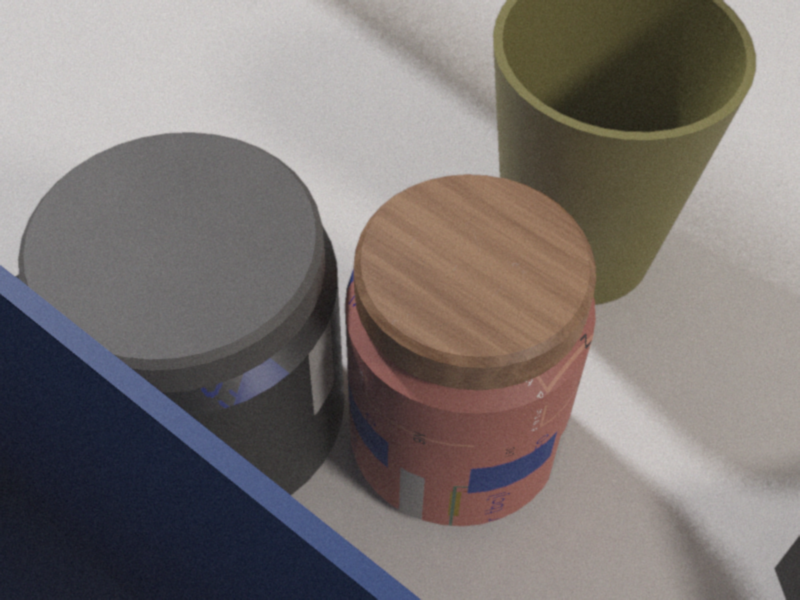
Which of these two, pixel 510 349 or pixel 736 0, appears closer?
pixel 510 349

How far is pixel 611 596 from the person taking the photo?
0.341 m

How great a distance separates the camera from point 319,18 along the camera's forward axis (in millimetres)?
493

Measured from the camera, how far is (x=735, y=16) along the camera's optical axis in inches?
13.68

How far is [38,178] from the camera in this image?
1.431 ft

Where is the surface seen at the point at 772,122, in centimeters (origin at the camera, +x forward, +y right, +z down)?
(46.0, 15.5, -7.4)

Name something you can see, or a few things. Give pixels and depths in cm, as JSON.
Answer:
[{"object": "cup", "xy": [618, 90], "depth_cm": 39.5}]

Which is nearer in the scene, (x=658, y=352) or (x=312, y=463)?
(x=312, y=463)

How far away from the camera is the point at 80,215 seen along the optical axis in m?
0.304

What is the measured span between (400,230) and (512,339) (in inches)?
1.77

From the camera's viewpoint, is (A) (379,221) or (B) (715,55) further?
(B) (715,55)

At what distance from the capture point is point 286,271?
11.56 inches

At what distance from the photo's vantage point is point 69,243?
0.298 meters

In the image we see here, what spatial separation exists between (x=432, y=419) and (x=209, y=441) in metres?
0.122

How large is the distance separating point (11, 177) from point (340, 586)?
314mm

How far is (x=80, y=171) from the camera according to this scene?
313mm

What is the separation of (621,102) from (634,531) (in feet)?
0.499

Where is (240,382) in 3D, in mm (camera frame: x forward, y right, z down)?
(292, -42, 22)
